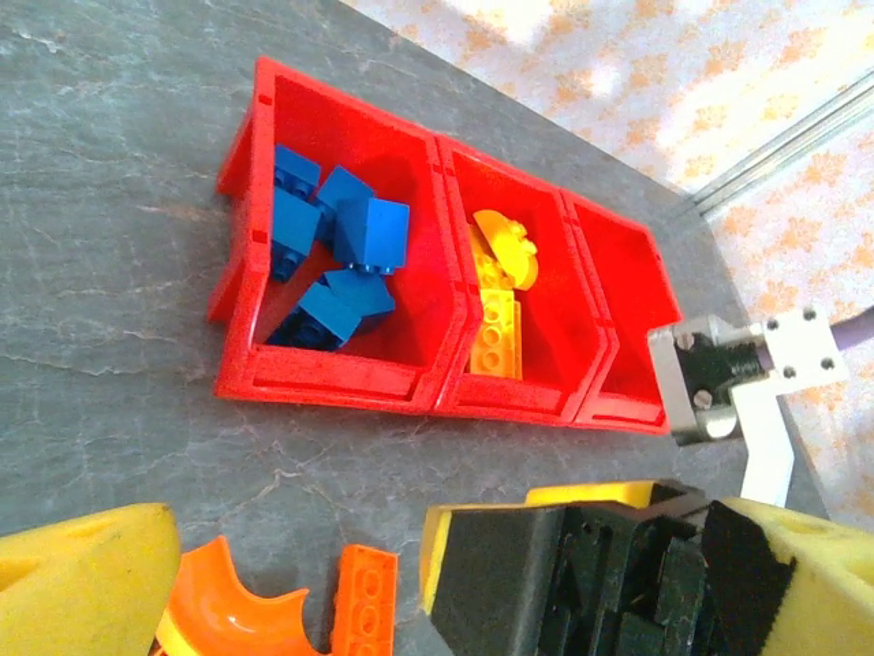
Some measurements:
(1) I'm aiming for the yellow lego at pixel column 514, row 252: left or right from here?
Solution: right
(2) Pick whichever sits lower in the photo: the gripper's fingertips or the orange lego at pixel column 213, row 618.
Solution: the orange lego at pixel column 213, row 618
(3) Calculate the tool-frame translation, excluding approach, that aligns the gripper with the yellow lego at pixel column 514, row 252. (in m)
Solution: 0.054 m to the right and 0.046 m down
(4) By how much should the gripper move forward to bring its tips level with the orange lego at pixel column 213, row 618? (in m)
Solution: approx. 0.072 m
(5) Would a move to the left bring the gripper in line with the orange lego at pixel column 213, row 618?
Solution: yes
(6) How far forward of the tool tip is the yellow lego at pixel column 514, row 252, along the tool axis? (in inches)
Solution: approx. 11.9 in
